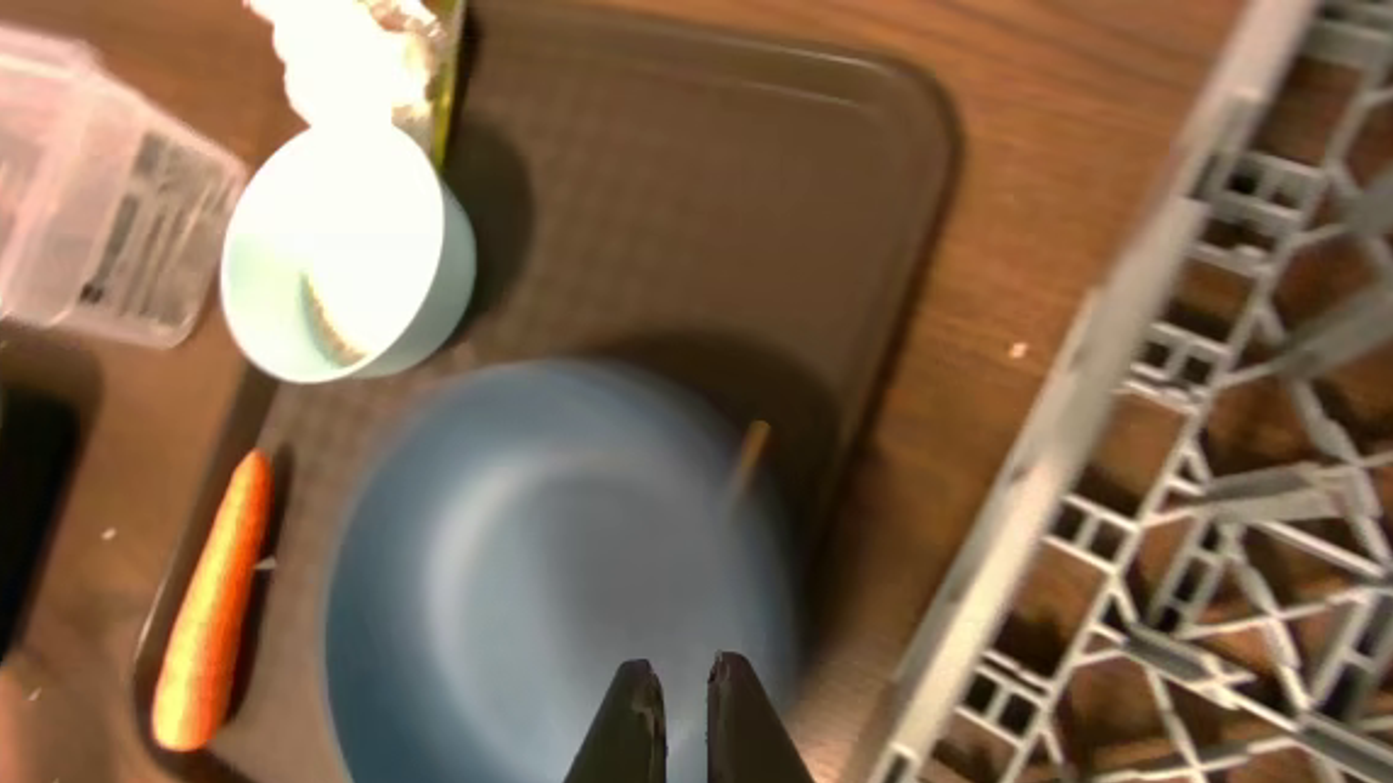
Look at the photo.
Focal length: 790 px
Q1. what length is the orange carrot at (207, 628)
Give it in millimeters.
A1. The physical length of the orange carrot at (207, 628) comes to roughly 137mm.

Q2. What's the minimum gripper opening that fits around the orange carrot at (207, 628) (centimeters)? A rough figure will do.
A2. Edge to edge, the orange carrot at (207, 628) spans 3cm.

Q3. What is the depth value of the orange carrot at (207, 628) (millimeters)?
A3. The orange carrot at (207, 628) has a depth from the camera of 368mm.

